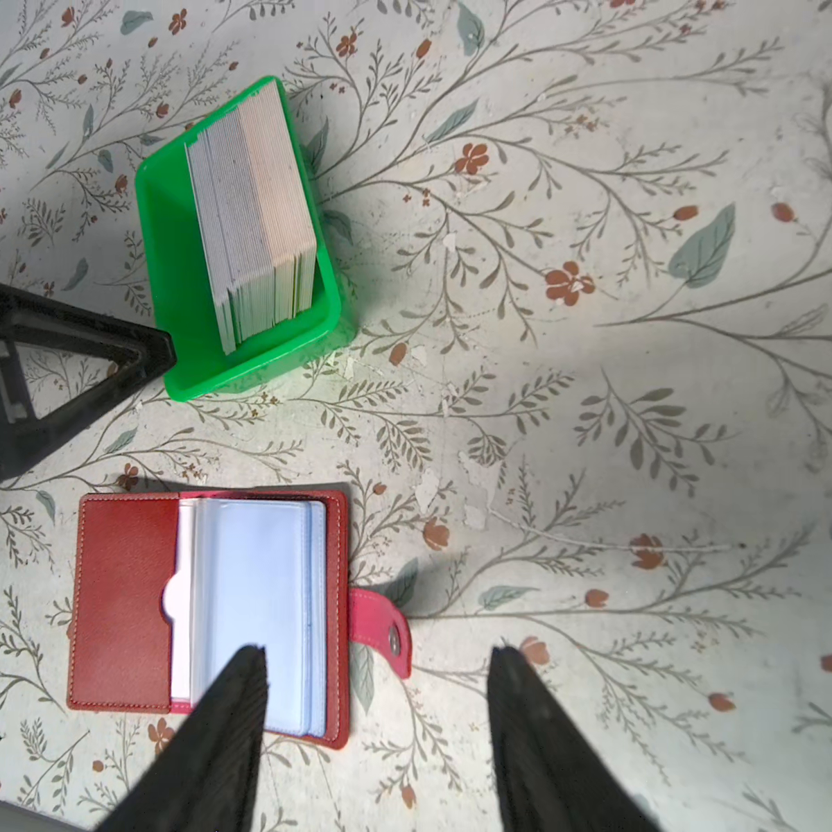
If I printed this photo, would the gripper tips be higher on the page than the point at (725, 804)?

yes

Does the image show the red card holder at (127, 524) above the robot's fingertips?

yes

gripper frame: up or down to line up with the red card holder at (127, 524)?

down

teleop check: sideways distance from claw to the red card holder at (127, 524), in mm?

134 left

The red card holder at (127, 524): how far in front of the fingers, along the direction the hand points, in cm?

14

